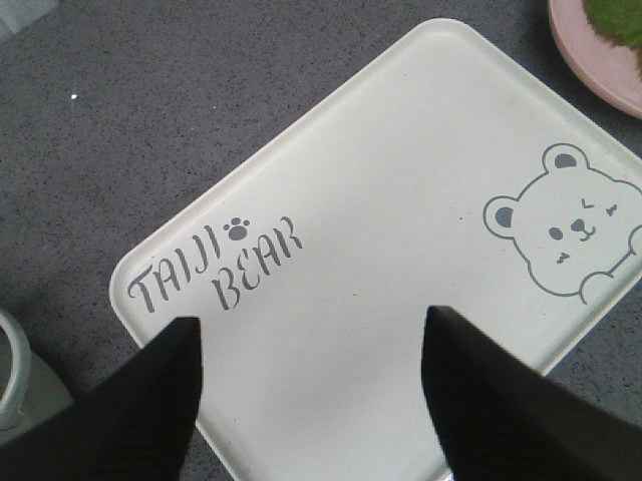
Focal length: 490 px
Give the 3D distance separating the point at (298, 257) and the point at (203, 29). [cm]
~24.5 cm
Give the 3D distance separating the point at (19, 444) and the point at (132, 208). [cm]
~35.9 cm
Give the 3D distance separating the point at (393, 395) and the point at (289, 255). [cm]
~12.6 cm
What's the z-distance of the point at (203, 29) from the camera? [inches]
~18.5 in
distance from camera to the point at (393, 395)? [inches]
~13.5 in
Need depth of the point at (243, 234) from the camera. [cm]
~39.1 cm
